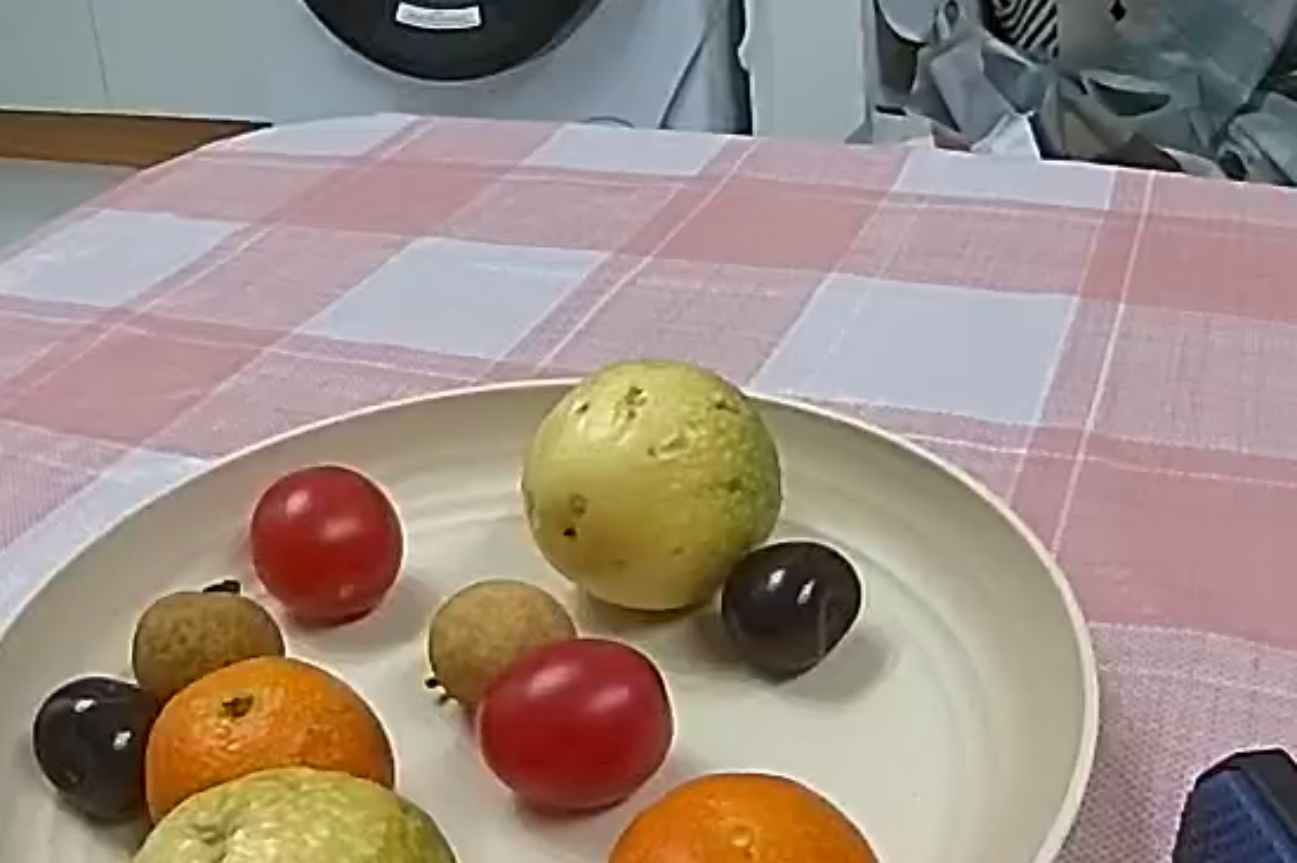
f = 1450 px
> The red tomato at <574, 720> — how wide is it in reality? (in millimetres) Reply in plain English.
Measured across, the red tomato at <574, 720> comes to 32mm.
